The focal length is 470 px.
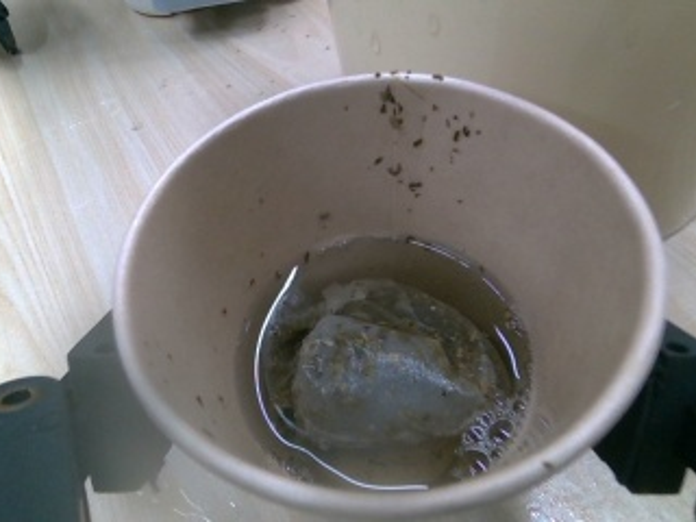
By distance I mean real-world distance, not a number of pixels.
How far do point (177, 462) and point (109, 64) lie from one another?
9.32 inches

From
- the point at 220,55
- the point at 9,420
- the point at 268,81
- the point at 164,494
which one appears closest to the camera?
the point at 9,420

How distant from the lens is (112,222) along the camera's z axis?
0.189 meters

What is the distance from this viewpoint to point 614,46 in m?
0.098

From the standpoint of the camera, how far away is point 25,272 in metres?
0.177

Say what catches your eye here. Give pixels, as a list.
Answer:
- paper cup [383,294]
- soaked tea bag [383,377]

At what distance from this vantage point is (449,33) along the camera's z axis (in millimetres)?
112

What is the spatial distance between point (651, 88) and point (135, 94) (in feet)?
0.757

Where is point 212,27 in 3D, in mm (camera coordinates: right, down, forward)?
(-81, -140, 277)

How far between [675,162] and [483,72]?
0.183ft

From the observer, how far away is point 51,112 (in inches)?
9.56

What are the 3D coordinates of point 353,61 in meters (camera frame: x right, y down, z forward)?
(0.002, -0.065, 0.154)

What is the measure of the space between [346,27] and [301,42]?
0.121 metres

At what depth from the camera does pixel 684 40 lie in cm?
9.4

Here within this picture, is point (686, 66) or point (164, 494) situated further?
point (164, 494)

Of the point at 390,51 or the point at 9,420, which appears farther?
the point at 390,51

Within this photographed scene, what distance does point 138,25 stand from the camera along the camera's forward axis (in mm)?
291

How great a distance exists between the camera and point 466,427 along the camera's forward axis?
8.6 cm
